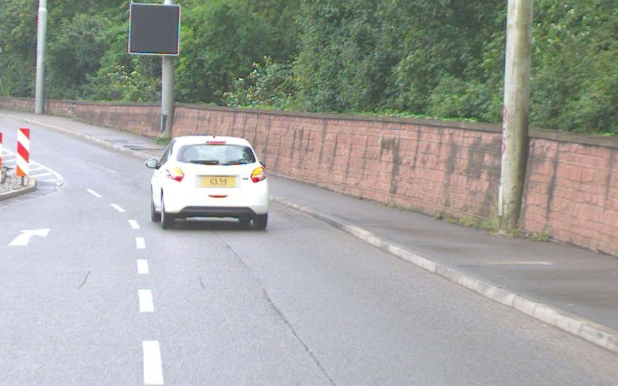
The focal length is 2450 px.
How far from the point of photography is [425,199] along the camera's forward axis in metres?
44.6

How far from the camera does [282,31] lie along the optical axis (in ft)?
261

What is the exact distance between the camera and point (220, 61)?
78.9 m

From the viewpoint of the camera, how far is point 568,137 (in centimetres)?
3442

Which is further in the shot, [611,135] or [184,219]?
[184,219]

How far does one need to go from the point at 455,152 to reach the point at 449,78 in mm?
7558

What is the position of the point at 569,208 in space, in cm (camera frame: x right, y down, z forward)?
(360, 21, 3394)

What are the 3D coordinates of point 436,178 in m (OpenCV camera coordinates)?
(2.28, -0.26, 43.91)

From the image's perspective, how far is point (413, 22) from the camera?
55.6 m

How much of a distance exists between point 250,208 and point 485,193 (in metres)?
4.37

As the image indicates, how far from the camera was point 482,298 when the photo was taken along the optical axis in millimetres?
23452

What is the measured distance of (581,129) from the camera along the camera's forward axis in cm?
3732

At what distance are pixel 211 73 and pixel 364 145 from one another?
28.4m

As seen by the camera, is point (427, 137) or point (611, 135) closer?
point (611, 135)

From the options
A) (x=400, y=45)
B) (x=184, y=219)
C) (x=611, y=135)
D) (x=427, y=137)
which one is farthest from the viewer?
(x=400, y=45)

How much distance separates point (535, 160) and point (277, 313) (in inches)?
619

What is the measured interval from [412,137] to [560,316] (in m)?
26.4

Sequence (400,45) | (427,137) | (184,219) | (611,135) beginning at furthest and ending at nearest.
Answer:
(400,45), (427,137), (184,219), (611,135)

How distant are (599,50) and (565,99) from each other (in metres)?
1.33

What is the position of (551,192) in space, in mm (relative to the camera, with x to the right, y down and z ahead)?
(3489, -6, 35295)

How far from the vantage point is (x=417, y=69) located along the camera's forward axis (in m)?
50.8

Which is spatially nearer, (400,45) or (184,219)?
(184,219)

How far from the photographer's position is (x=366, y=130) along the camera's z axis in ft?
167
